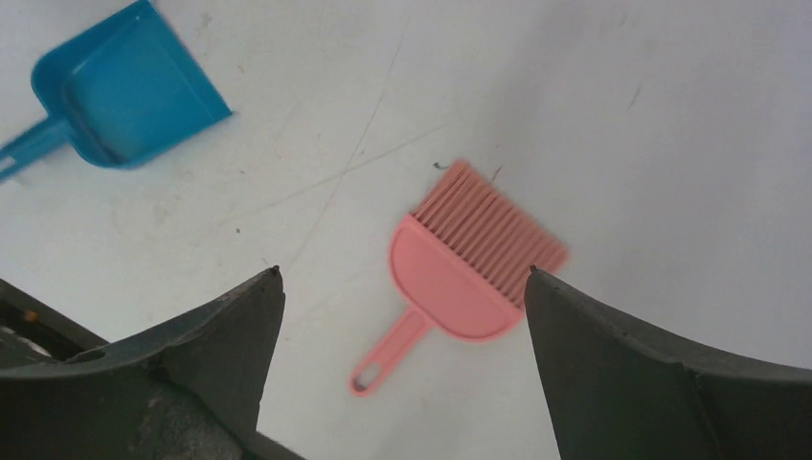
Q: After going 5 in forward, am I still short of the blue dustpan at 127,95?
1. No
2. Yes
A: 2.
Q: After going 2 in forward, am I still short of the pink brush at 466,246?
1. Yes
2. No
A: 1.
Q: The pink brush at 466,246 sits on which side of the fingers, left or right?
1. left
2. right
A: 2.
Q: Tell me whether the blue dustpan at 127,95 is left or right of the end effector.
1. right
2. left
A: 2.
